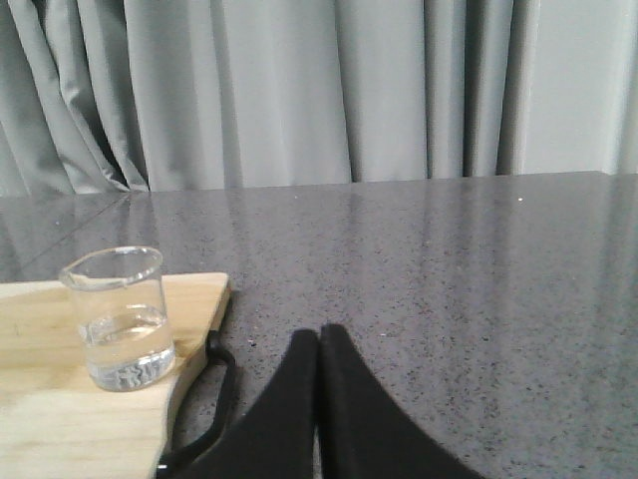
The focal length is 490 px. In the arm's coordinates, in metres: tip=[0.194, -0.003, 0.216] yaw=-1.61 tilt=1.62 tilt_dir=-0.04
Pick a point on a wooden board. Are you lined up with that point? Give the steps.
Wooden board: pixel (65, 428)
Spot straight below the gripper: below the image
Gap right in the image ≈ -0.126 m
Gap up in the image ≈ 0.087 m
Image right, in the arm's axes = (cos(yaw), sin(yaw)) = (cos(-1.61), sin(-1.61)) = (-0.039, -0.999)
Image up, in the arm's axes = (-sin(yaw), cos(yaw)) = (0.999, -0.039)
Move = gap right × image right + gap up × image up = -0.126 × (-0.039, -0.999) + 0.087 × (0.999, -0.039) = (0.092, 0.122) m
Target = tip + move = (0.194, -0.003) + (0.092, 0.122) = (0.286, 0.119) m
Length of the move = √(0.092² + 0.122²) = 0.153 m
Lined up (within 0.02 m)? 0.153 ≥ 0.02, so no
